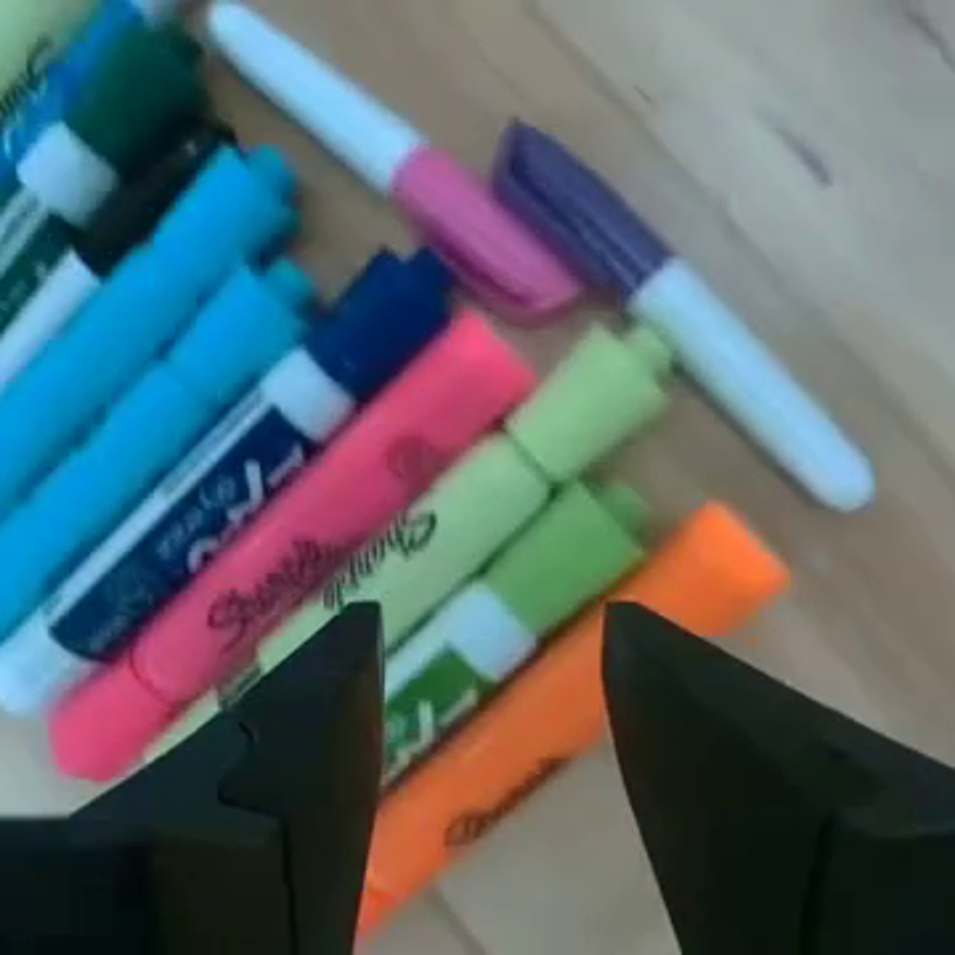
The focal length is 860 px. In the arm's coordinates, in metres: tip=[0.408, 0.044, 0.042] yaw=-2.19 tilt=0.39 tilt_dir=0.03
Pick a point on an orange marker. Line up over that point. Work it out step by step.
Orange marker: pixel (555, 704)
Spot straight below the gripper: (530, 576)
Error right in the picture: about 0.005 m
Error up in the picture: about -0.022 m
Picture right, in the arm's axes = (cos(yaw), sin(yaw)) = (cos(-2.19), sin(-2.19)) = (-0.580, -0.814)
Picture up, in the arm's axes = (-sin(yaw), cos(yaw)) = (0.814, -0.580)
Move = error right * picture right + error up * picture up = 0.005 * (-0.580, -0.814) + (-0.022) * (0.814, -0.580) = (-0.021, 0.009) m
Target = tip + move = (0.408, 0.044) + (-0.021, 0.009) = (0.387, 0.053) m
Length of the move = sqrt((-0.021)^2 + 0.009^2) = 0.023 m
Lined up to begin with (within 0.02 m)? 0.023 >= 0.02, so no
